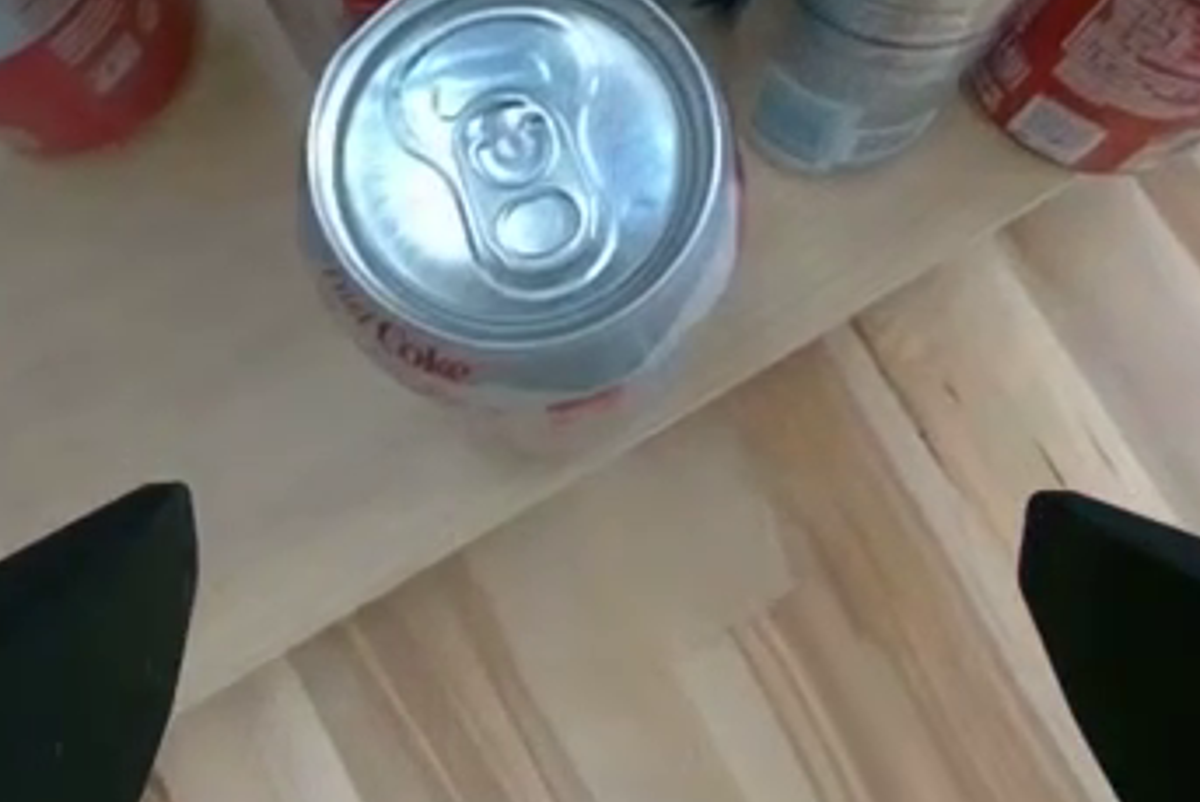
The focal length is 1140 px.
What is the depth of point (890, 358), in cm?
30.7
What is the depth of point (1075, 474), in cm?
29.8
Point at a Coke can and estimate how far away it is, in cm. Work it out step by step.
Position in the image: (523, 148)
Opposite edges: (333, 60), (706, 315)
Apparent size = sqrt((706 - 333)**2 + (315 - 60)**2) = 452 px
Real size ~ 6.1 cm
Depth = focal length * real size / apparent size = 1140 * 6.1 / 452 = 15.4 cm
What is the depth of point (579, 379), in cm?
15.3
